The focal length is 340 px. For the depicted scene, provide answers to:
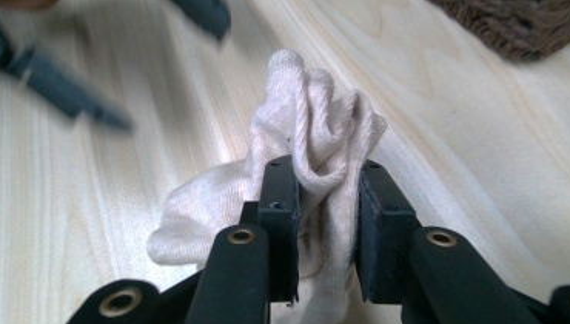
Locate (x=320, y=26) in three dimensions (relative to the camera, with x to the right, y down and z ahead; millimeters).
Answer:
(19, -69, 171)

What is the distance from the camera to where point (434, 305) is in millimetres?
55

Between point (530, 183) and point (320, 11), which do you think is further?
point (320, 11)

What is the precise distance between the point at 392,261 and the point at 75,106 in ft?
0.350

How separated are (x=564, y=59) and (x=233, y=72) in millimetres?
146

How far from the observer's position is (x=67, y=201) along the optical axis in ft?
0.529

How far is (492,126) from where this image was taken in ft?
0.422

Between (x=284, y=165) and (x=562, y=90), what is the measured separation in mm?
118

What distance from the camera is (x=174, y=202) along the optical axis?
122 millimetres

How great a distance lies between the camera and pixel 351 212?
0.084 m

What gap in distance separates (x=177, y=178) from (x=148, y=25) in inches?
4.37

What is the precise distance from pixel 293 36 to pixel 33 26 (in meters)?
0.192

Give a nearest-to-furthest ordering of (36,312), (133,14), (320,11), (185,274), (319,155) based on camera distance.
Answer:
(319,155) < (185,274) < (36,312) < (320,11) < (133,14)

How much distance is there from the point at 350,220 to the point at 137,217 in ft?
0.343

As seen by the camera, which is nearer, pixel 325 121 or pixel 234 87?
pixel 325 121

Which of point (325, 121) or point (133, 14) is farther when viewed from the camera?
point (133, 14)

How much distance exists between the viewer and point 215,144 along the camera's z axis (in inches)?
6.13

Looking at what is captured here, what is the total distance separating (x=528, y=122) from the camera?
0.126 meters

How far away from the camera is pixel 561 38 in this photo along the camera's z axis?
0.407 feet

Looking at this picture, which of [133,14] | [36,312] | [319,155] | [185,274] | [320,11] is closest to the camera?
[319,155]

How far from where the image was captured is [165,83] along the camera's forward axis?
18.0cm

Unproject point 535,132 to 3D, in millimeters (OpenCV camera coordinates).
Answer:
(94, -11, 124)

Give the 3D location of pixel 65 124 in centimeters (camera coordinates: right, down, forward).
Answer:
(-12.1, -2.1, 18.4)
